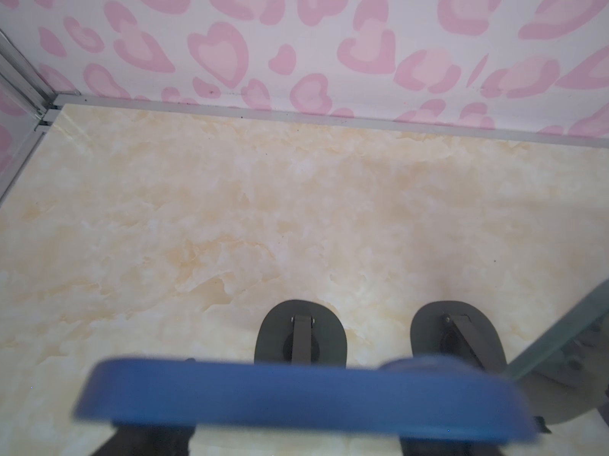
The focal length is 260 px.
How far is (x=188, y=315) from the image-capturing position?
0.792 feet

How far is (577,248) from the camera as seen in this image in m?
0.282

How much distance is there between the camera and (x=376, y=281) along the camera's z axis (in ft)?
0.854

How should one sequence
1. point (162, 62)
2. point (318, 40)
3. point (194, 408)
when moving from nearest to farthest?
point (194, 408)
point (318, 40)
point (162, 62)

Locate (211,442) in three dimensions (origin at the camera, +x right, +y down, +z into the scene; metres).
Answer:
(-0.076, 0.162, 0.204)

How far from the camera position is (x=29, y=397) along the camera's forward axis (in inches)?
8.27

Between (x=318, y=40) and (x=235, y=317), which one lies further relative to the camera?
(x=318, y=40)

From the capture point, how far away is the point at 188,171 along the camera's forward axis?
0.306m

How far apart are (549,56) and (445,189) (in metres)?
0.165

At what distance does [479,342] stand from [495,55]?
0.283 m

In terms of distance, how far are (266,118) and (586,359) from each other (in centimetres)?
35.2

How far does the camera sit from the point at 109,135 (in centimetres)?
32.5

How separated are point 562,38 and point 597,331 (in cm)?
31.1

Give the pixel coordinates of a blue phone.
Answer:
[295, 398]

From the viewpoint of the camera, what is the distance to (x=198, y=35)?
29.2cm

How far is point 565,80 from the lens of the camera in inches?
12.04

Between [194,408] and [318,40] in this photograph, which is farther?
[318,40]

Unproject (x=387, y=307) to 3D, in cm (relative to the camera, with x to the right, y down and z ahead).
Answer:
(8.0, 7.2, 25.1)
